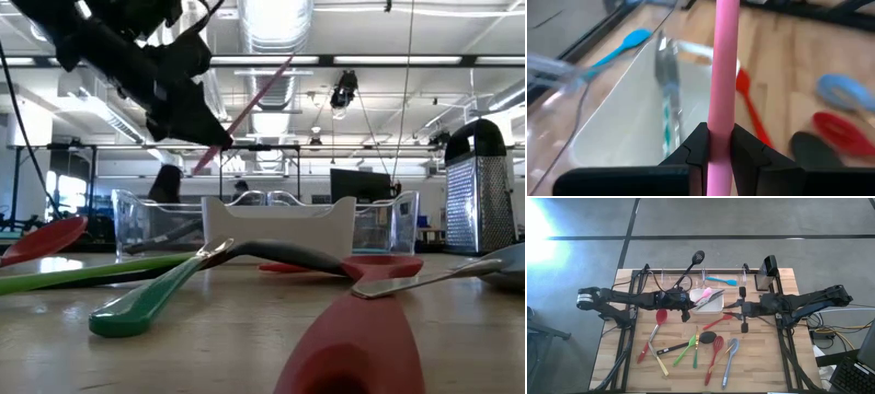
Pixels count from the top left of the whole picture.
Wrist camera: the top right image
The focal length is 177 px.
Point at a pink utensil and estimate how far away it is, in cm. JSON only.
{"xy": [723, 65], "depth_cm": 9.1}
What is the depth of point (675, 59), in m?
0.26
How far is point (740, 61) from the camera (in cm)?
36.7
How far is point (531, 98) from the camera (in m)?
0.28
